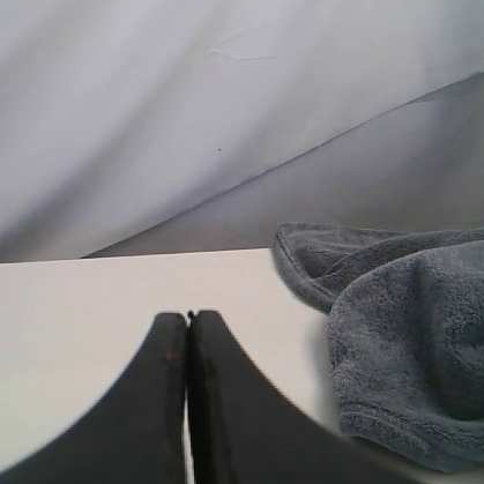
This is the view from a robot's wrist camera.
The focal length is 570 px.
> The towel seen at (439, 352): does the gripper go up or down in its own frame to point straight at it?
Down.
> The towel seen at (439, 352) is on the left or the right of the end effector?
Right.
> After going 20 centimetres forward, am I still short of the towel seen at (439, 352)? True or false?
False.
